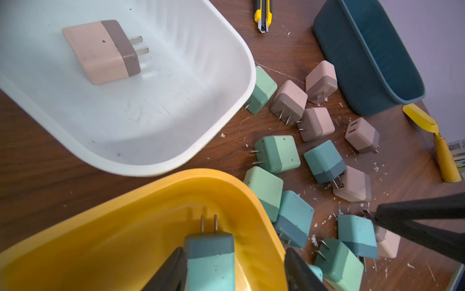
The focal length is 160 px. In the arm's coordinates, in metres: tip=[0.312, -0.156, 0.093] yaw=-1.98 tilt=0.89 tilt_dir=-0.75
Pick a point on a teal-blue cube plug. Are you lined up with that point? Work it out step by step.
Teal-blue cube plug: pixel (210, 262)
Going straight down, the gripper lands at: (212, 243)
Error right in the image ≈ -0.001 m
Error up in the image ≈ -0.012 m
Image right, in the arm's axes = (cos(yaw), sin(yaw)) = (cos(-1.98), sin(-1.98)) = (-0.398, -0.917)
Image up, in the arm's axes = (-sin(yaw), cos(yaw)) = (0.917, -0.398)
Move = error right × image right + error up × image up = -0.001 × (-0.398, -0.917) + (-0.012) × (0.917, -0.398) = (-0.011, 0.006) m
New position = tip + move = (0.312, -0.156) + (-0.011, 0.006) = (0.301, -0.150) m
Length of the move = √((-0.011)² + 0.006²) = 0.013 m
Lined up (within 0.02 m)? 0.013 < 0.02, so yes
